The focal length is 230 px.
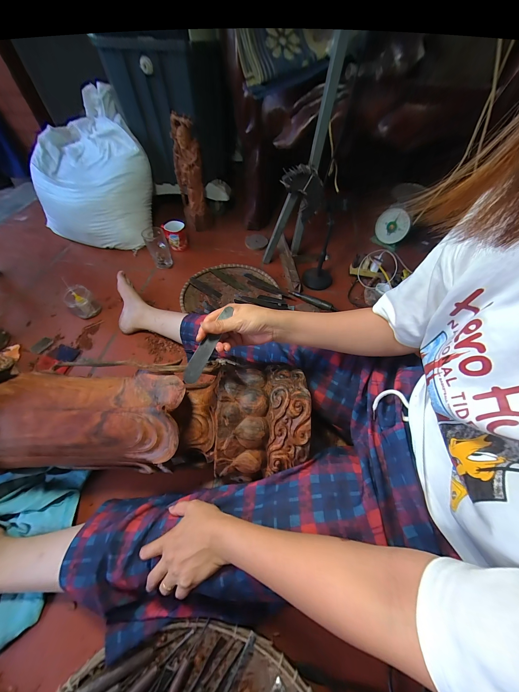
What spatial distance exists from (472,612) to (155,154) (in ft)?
4.635

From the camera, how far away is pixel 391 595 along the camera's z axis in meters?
0.190

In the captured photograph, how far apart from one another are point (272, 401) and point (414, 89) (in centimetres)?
92.9

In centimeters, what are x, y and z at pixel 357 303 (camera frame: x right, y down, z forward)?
(33.3, -14.5, 78.7)

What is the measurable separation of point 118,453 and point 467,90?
1.182 m

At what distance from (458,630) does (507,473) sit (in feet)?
0.366

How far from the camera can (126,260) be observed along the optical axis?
0.917 meters

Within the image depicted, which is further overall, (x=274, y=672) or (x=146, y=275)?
(x=146, y=275)

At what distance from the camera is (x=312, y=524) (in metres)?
0.323

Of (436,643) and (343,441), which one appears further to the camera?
(343,441)

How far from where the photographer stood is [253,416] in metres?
0.389

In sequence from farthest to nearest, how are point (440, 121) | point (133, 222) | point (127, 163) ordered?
point (133, 222) → point (127, 163) → point (440, 121)

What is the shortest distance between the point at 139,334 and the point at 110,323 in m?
0.115

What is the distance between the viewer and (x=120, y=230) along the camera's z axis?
899 millimetres

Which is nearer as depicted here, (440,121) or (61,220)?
(440,121)

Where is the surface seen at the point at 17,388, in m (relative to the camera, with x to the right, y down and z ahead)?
(-0.409, 0.072, 0.391)

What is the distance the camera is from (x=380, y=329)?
374mm

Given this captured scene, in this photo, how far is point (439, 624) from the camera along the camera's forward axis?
0.514 ft

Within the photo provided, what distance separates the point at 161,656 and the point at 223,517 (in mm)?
263

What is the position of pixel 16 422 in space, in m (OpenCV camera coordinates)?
(-0.389, 0.122, 0.371)

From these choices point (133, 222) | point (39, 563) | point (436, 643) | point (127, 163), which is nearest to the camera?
point (436, 643)

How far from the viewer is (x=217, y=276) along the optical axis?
2.861 feet

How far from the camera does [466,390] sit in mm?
227
